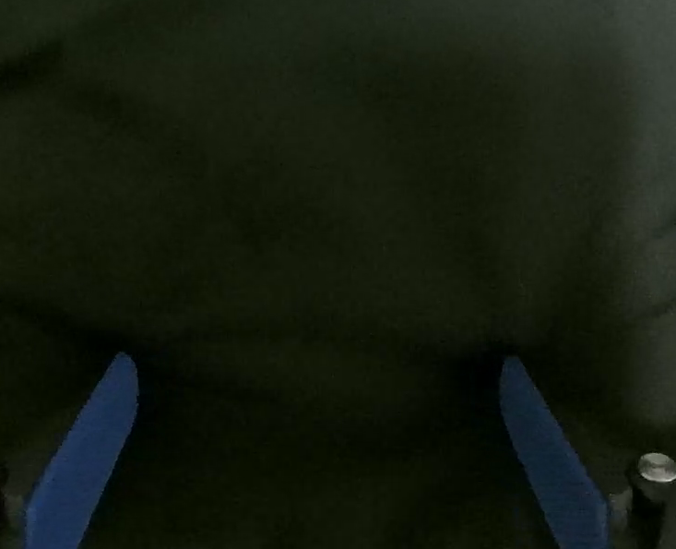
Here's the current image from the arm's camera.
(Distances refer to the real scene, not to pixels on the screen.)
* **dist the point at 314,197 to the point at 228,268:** 2.1 cm
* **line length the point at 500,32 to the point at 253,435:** 9.8 cm
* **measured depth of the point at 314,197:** 10.7 cm
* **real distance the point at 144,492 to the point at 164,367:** 2.7 cm
